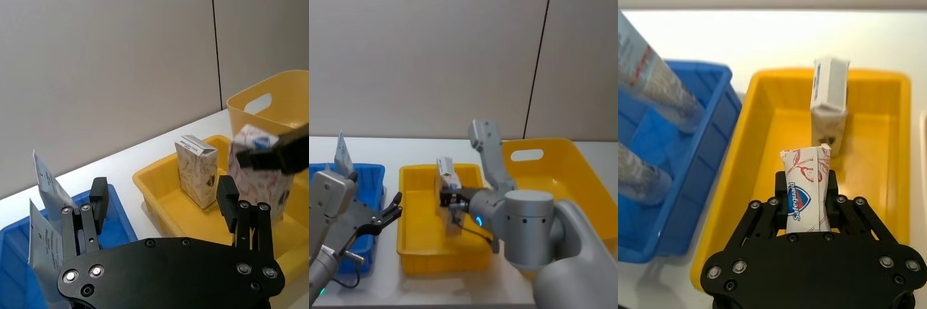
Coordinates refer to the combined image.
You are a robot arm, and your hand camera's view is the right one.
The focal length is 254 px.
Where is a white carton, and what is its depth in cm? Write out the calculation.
Pixel: (806, 190)
Opposite edges: (786, 189), (827, 187)
Size in pixels = sqrt((827 - 786)^2 + (189 - 187)^2) = 41 px
Actual size ≈ 2.5 cm
Distance from the camera = focal length * actual size / size in pixels = 254 * 2.5 / 41 = 15.5 cm
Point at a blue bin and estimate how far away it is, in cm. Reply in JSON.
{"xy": [627, 232], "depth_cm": 32.5}
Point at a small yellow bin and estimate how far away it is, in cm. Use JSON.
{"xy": [750, 167], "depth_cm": 30.2}
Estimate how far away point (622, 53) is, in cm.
24.9
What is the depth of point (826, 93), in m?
0.228
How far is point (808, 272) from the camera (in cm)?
10.4
